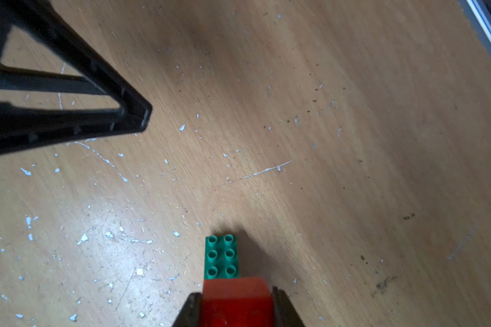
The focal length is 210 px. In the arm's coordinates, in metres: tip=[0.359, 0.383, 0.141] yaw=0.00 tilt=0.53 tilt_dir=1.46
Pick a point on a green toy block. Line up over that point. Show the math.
Green toy block: pixel (221, 263)
Spot straight below the gripper: (229, 304)
Gap right in the picture ≈ 0.000 m
Gap up in the picture ≈ -0.010 m (as if seen from straight overhead; perspective puts the point's pixel above the landing spot)
Picture right, in the arm's axes = (cos(yaw), sin(yaw)) = (cos(0.00), sin(0.00)) = (1.000, 0.000)
Picture up, in the arm's axes = (-sin(yaw), cos(yaw)) = (0.000, 1.000)
Move = gap right × picture right + gap up × picture up = 0.000 × (1.000, 0.000) + (-0.010) × (0.000, 1.000) = (0.000, -0.010) m
Goal = tip + move = (0.359, 0.383) + (0.000, -0.010) = (0.359, 0.373) m
Length of the move = √(0.000² + (-0.010)²) = 0.010 m
Lined up to begin with (within 0.02 m)? 0.010 < 0.02, so yes
